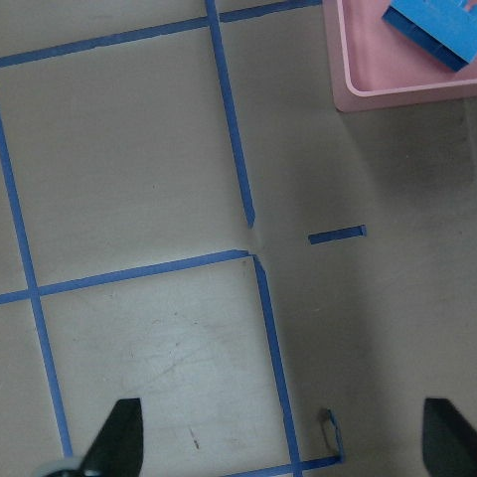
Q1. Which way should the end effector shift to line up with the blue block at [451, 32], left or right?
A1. right

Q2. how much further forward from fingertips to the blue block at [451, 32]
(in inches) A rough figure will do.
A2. 12 in

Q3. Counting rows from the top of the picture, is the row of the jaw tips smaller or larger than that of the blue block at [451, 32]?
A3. larger

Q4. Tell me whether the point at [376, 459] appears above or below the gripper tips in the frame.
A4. below

